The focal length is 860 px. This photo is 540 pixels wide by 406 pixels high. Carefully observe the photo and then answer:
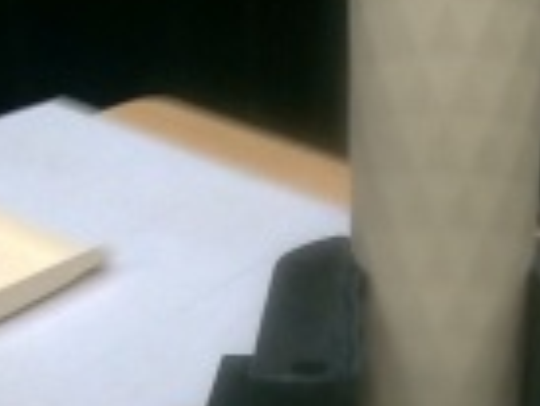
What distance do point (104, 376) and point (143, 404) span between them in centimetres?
2.8

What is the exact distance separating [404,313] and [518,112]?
0.024 metres

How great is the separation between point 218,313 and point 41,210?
0.500 feet

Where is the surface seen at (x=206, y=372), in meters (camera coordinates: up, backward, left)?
(-0.079, -0.397, 0.028)

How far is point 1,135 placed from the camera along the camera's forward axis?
63.2cm

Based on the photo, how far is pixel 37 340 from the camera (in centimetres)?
41.6

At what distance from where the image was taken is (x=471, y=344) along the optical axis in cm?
8.8

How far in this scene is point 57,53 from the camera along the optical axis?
153.1 cm

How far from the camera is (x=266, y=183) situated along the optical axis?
1.906ft

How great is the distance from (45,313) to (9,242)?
7.1 cm

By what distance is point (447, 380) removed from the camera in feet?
0.291

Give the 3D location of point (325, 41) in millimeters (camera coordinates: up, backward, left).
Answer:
(279, -1529, -101)

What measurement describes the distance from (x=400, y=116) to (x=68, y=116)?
1.998ft

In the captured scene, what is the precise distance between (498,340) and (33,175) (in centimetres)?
52.0

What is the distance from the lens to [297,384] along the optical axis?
0.074 meters

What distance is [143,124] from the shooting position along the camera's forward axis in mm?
691

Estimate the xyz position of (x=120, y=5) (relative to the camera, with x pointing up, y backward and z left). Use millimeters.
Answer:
(348, -1617, 261)

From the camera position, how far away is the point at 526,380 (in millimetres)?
92
